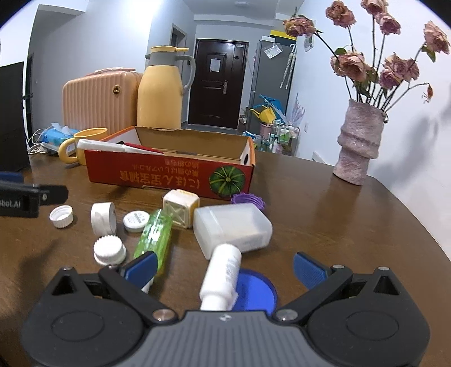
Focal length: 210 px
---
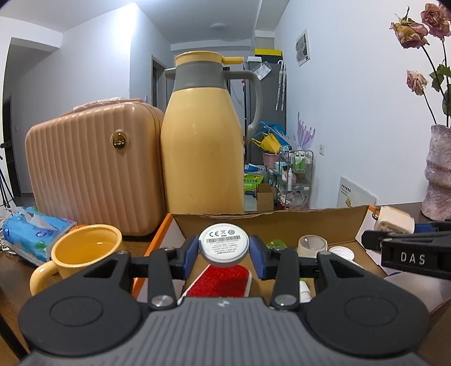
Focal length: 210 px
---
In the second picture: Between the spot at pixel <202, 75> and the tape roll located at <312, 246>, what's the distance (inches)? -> 12.2 inches
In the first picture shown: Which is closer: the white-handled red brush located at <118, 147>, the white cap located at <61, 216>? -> the white cap
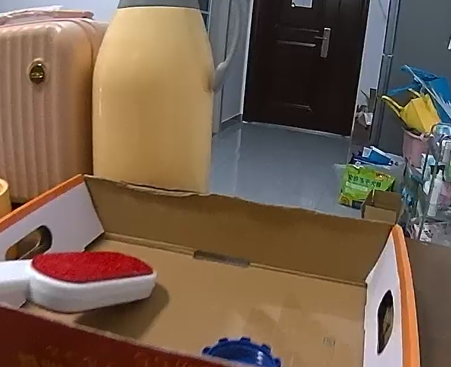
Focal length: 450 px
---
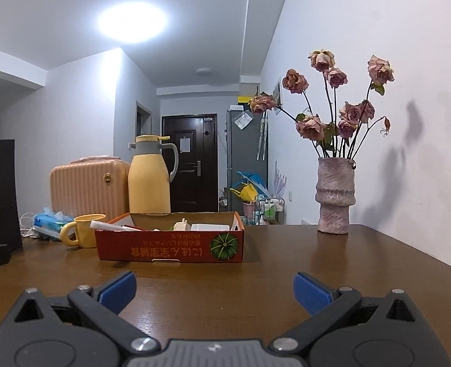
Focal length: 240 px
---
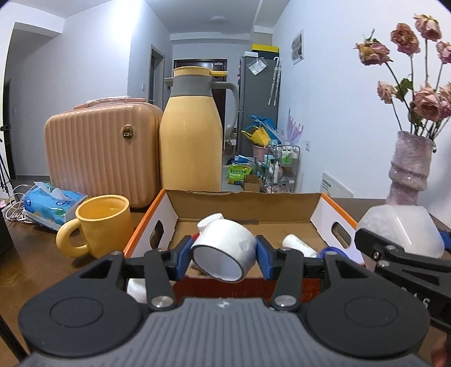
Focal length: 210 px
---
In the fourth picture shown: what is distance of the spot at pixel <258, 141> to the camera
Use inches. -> 130.0 inches
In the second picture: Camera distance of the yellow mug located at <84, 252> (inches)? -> 9.1 inches
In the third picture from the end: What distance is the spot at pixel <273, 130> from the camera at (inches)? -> 186.6 inches
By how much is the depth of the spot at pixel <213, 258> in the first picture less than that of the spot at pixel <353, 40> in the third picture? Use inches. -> 160.8 inches
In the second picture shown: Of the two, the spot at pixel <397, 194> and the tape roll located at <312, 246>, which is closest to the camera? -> the tape roll located at <312, 246>
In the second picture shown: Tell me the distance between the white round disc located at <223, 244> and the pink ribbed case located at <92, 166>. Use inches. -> 10.8 inches
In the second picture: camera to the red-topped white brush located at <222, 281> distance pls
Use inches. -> 7.7 inches
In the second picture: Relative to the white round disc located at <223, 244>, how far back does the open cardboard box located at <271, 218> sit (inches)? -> 6.0 inches
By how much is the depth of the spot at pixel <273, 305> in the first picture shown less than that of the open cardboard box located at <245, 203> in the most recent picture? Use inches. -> 9.1 inches
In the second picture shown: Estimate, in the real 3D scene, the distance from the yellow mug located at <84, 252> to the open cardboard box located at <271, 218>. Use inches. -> 10.6 inches
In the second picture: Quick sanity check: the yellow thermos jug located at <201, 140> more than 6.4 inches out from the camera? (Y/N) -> Y
